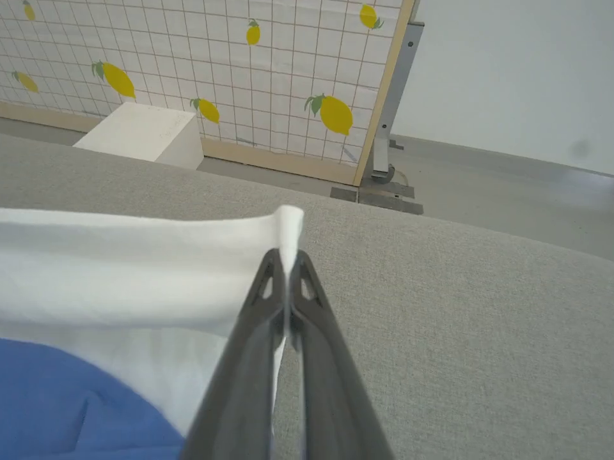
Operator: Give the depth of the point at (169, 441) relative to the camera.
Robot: approximately 16.8 cm
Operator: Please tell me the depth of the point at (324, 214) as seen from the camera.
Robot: approximately 33.2 cm
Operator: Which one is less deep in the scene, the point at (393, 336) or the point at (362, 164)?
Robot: the point at (393, 336)
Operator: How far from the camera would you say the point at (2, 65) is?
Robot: approximately 83.7 cm
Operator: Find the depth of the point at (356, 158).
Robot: approximately 85.1 cm
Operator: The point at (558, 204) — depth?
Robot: approximately 96.4 cm
